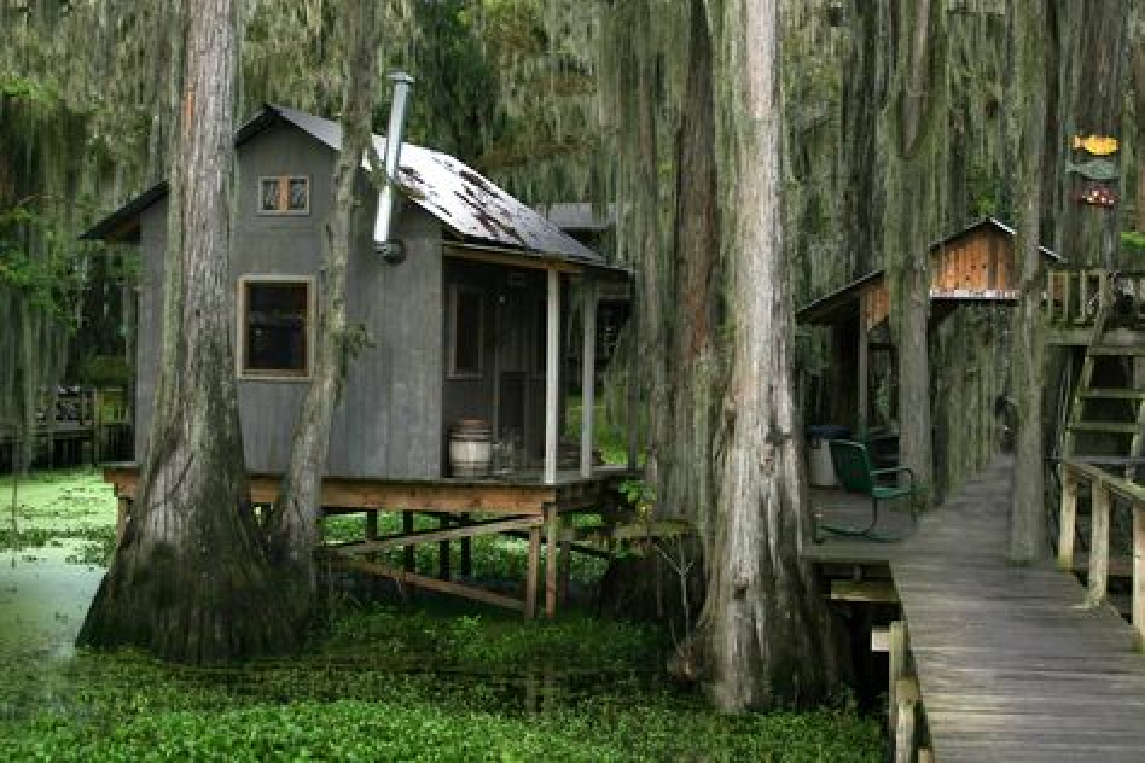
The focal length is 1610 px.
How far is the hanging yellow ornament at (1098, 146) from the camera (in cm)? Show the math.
Edge pixels: (1071, 142), (1119, 148)
Actual size ≈ 40.6 cm
Size in pixels = √((1119 − 1071)² + (148 − 142)²) = 48 px
Depth = focal length × actual size / size in pixels = 1610 × 40.6 / 48 = 1361.8 cm
